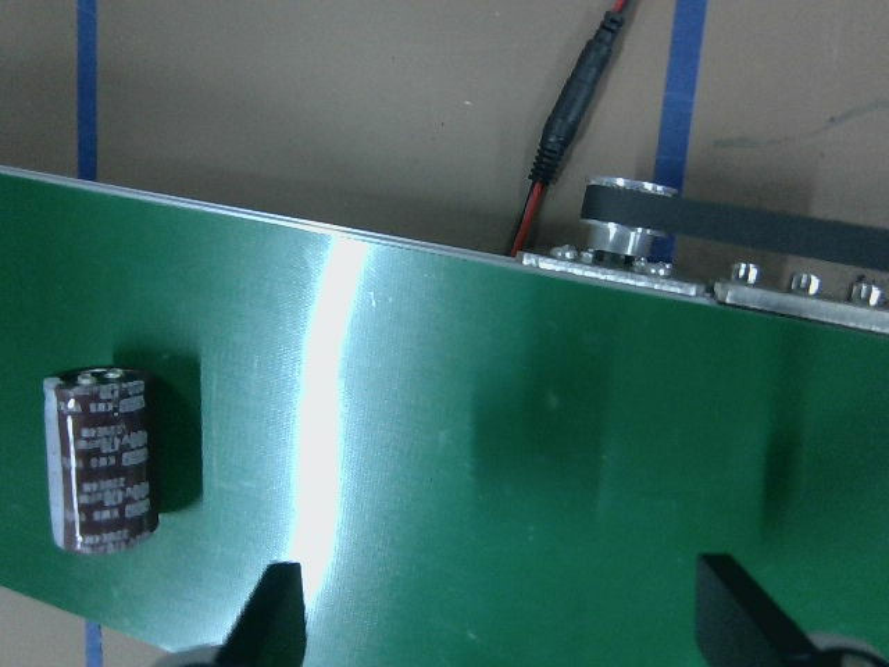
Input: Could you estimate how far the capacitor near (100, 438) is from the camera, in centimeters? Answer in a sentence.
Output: That's 19.1 cm.
